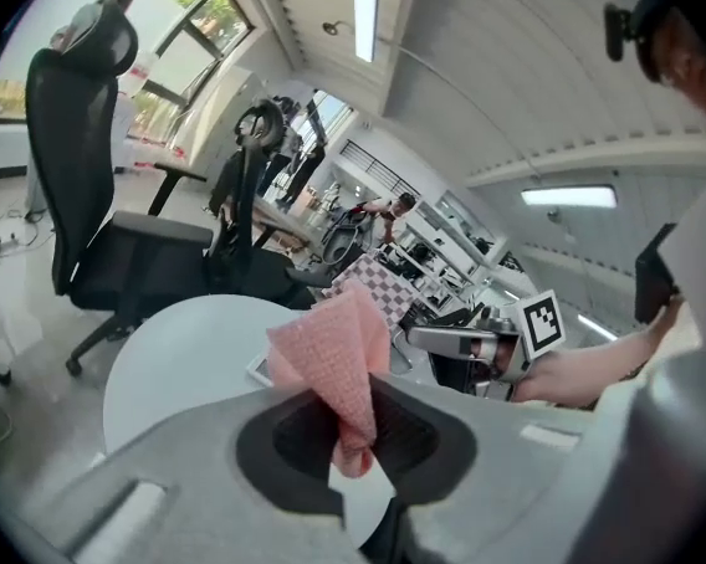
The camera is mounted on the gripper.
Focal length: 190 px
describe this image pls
A tilted fisheye view of a bright workshop or office, with a gripper holding a pink cloth over a round white surface, black office chairs on the left and a person's arm with a marker-tagged device on the right.
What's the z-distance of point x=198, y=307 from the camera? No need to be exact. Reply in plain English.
285 millimetres.
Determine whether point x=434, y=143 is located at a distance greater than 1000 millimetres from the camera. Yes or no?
yes
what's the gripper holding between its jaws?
a pink cloth
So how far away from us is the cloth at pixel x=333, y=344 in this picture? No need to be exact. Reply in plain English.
It's roughly 84 millimetres from the lens.
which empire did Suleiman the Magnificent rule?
He ruled the Ottoman Empire.
